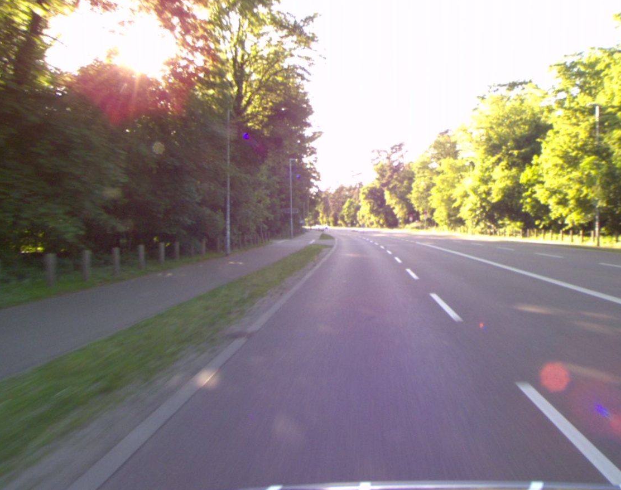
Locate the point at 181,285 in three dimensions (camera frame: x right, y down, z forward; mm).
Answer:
(-3472, 1087, 14574)

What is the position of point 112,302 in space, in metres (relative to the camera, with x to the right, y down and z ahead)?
(-4.15, 1.21, 11.46)

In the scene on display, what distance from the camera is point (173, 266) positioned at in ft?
63.5

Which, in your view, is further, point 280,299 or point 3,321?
point 280,299

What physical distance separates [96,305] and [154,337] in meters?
3.98

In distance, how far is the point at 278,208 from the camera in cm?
5129

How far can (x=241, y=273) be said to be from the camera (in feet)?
56.4

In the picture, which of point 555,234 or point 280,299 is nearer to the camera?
point 280,299

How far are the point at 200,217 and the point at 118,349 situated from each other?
1439 cm

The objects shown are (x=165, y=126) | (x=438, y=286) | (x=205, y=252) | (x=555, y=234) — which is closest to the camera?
(x=438, y=286)

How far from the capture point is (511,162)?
50480 millimetres

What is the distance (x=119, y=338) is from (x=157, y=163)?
11.6 meters

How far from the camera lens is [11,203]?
1549 cm

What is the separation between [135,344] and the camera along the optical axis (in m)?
7.54

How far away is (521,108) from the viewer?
4560 cm

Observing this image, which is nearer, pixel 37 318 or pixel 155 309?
pixel 37 318

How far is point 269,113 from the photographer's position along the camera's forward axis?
96.9 ft

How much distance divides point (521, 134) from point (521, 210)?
7.70 metres

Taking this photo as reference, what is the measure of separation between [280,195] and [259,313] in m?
42.2

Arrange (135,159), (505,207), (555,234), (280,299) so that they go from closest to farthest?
1. (280,299)
2. (135,159)
3. (555,234)
4. (505,207)

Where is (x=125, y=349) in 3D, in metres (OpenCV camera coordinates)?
(-2.43, 1.39, 7.20)

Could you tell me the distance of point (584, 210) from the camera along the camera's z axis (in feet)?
96.8

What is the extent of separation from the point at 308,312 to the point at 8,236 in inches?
290
